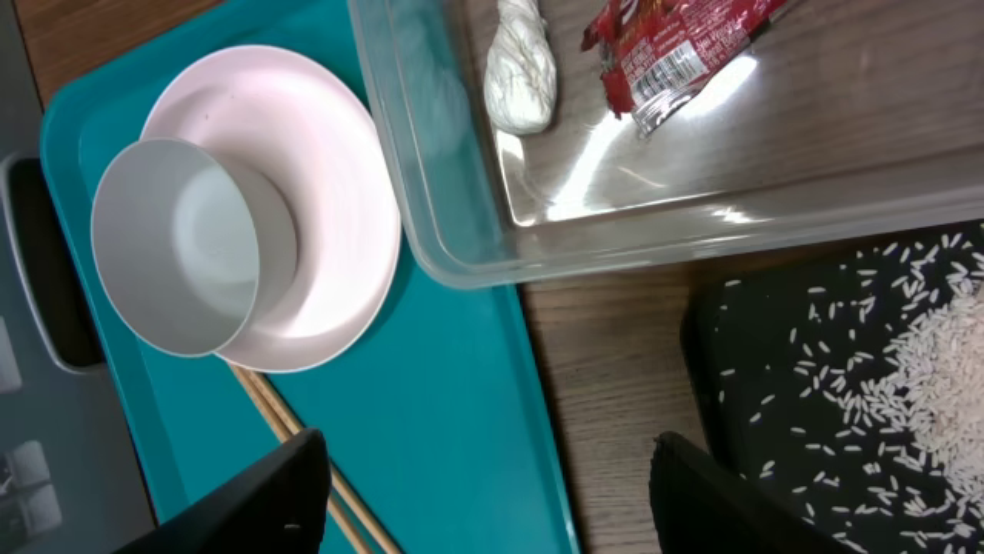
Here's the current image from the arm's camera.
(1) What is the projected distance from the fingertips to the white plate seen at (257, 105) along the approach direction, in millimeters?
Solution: 239 millimeters
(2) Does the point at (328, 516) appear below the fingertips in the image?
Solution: yes
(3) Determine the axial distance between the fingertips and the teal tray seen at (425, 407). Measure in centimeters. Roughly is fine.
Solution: 17 centimeters
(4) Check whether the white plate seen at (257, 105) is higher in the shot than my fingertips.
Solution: yes
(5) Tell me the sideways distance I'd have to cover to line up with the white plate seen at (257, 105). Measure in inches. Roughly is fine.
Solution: left: 5 inches
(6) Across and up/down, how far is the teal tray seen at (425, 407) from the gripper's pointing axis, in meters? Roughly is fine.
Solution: left: 0.04 meters / down: 0.12 meters
